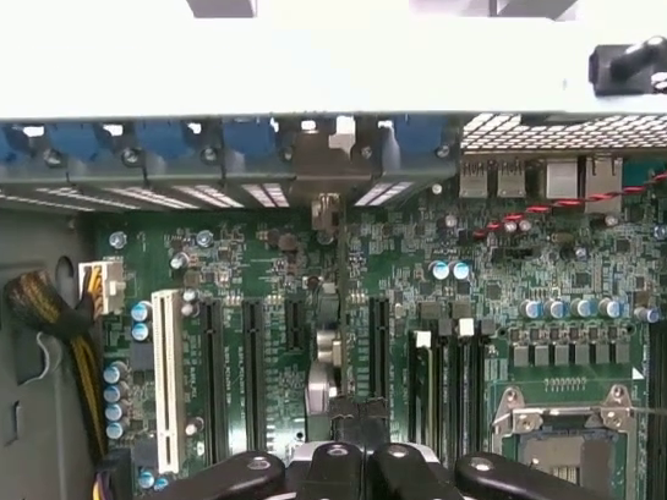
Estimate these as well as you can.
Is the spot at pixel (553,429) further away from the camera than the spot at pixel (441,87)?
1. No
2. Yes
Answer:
2
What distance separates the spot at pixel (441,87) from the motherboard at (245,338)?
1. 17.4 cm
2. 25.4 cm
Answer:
1
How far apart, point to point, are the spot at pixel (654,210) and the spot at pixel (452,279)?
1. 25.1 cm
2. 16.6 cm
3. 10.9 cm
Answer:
3
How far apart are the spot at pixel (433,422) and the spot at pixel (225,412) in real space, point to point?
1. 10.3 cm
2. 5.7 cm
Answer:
1
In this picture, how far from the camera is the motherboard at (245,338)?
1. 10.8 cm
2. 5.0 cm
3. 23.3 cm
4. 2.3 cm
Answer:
3
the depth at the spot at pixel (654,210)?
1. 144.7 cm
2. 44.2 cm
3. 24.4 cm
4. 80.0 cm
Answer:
3
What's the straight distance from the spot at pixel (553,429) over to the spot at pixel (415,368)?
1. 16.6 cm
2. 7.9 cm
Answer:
2
